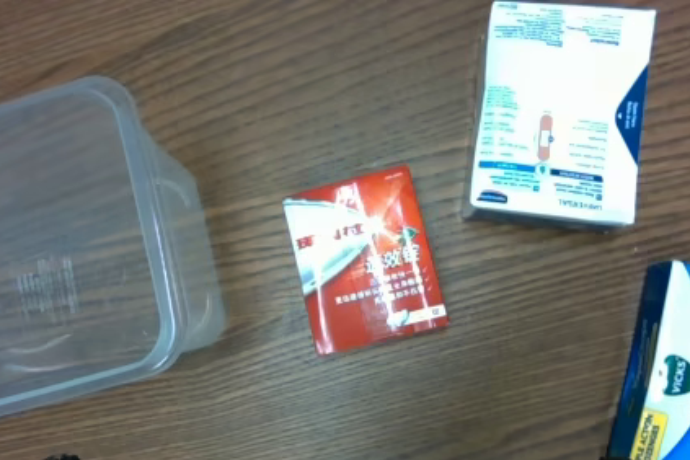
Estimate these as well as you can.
Input: Where is the white box at pixel [568, 51] relative to the red packet at pixel [372, 294] in the image, left or right?
Output: Right
Input: Is the red packet at pixel [372, 294] narrow enough to grasp if the fingers open to 10 cm? (yes/no)
Output: Yes
Input: Relative to the photo, should the red packet at pixel [372, 294] be pushed down or up so it arrives at the white box at pixel [568, 51]?
Output: Up
